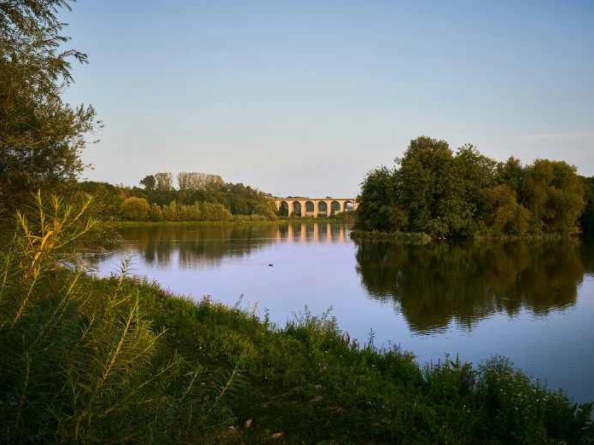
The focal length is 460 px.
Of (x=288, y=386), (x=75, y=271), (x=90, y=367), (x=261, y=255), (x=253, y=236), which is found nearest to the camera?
(x=90, y=367)

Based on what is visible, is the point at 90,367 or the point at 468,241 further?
the point at 468,241

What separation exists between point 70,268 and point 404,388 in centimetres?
528

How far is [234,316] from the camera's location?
1055 cm

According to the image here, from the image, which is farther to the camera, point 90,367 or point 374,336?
point 374,336

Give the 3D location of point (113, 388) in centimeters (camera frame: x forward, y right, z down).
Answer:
(215, -84, 76)

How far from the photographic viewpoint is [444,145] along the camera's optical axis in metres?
52.2

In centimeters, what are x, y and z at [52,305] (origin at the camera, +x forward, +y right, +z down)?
(227, -118, 40)

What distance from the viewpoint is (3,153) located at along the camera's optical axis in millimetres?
10830

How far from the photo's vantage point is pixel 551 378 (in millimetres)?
8731

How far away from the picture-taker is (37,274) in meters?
2.28

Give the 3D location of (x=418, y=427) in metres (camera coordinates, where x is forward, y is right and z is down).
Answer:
(5.35, 1.42, 2.39)

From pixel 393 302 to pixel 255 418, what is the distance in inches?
443

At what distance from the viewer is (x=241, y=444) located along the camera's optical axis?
192 inches

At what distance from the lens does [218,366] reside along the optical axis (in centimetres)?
739

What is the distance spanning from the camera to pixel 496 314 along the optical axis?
14239mm

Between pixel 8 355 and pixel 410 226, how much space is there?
50765 millimetres

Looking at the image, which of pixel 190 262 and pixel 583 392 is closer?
pixel 583 392

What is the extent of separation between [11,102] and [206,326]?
5863mm

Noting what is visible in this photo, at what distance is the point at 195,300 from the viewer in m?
14.9

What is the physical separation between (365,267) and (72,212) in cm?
2479

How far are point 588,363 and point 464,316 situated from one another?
4.39 metres

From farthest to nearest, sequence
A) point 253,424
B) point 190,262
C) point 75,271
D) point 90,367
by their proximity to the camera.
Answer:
point 190,262 > point 253,424 > point 75,271 > point 90,367
